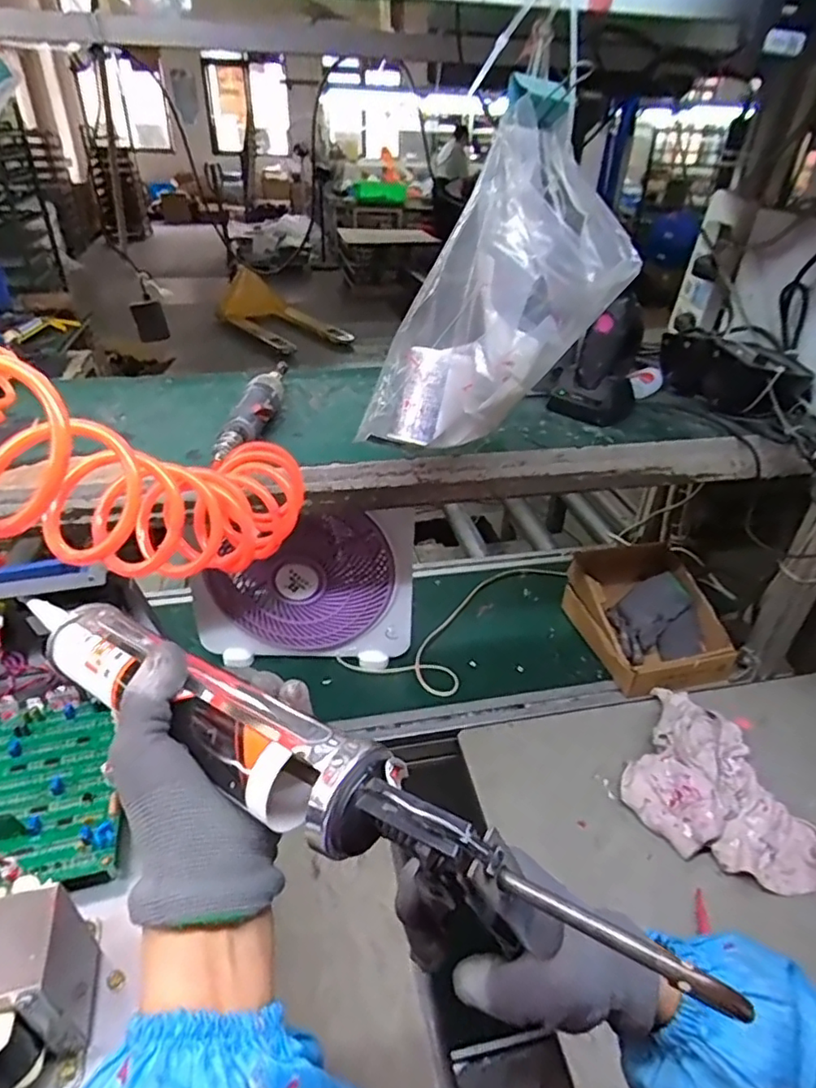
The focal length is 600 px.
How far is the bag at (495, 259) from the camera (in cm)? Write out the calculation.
Edge pixels: (526, 97), (356, 440)
Physical size ≈ 30.6 cm
Size in the image = √((526 − 356)² + (440 − 97)²) = 383 px
Distance from the camera = focal length × physical size / size in the image = 600 × 30.6 / 383 = 47.9 cm
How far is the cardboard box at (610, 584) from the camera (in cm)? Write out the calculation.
Edge pixels: (593, 548), (695, 687)
Physical size ≈ 27.4 cm
Size in the image = √((695 − 593)² + (687 − 548)²) = 172 px
Distance from the camera = focal length × physical size / size in the image = 600 × 27.4 / 172 = 95.6 cm
